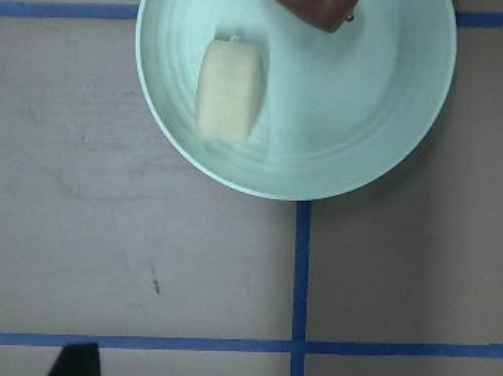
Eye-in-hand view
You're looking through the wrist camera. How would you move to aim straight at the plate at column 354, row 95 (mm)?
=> 50 mm right, 40 mm up
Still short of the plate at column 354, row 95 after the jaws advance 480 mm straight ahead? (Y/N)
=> N
